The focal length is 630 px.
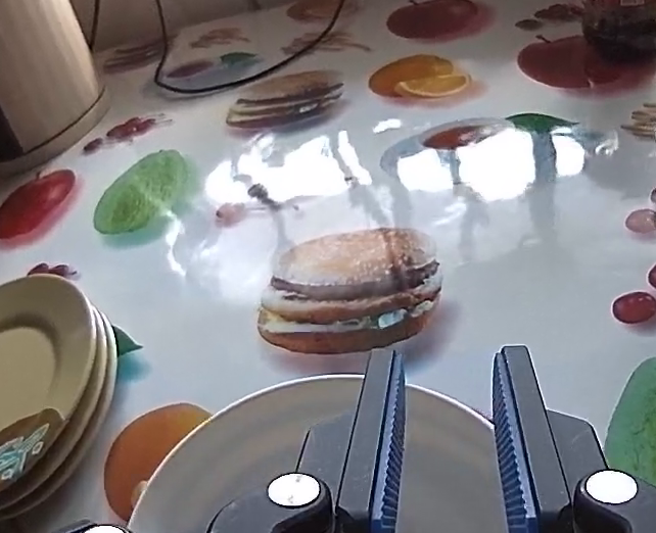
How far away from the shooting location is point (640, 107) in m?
0.35

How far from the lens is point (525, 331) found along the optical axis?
269mm

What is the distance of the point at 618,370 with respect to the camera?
0.24 meters

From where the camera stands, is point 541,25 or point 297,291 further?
point 541,25

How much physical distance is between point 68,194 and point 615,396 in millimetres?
415

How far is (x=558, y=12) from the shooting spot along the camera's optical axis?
0.48m

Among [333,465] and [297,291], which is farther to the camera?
[297,291]

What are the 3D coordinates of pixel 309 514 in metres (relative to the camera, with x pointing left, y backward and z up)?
(0.003, -0.076, -0.032)

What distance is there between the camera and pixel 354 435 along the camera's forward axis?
0.311 ft

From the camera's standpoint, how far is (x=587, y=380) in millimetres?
241

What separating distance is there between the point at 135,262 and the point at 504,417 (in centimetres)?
32.4

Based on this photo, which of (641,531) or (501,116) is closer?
(641,531)

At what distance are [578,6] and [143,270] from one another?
0.40 meters

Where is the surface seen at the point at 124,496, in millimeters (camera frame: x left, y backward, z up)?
(97, -267, -106)

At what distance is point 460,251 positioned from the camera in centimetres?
31.4

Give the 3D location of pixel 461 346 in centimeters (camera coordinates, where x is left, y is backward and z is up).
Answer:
(-5.8, -27.4, -3.6)

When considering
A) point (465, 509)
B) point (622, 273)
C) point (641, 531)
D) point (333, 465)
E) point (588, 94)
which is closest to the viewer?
point (641, 531)

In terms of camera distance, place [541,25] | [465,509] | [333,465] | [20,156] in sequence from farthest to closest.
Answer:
1. [20,156]
2. [541,25]
3. [465,509]
4. [333,465]

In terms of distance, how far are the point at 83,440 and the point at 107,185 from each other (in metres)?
0.24

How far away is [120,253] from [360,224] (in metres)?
0.16

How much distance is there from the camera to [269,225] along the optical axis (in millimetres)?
372

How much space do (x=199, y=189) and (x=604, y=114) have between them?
27.1 centimetres

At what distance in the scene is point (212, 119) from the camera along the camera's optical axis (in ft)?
1.60
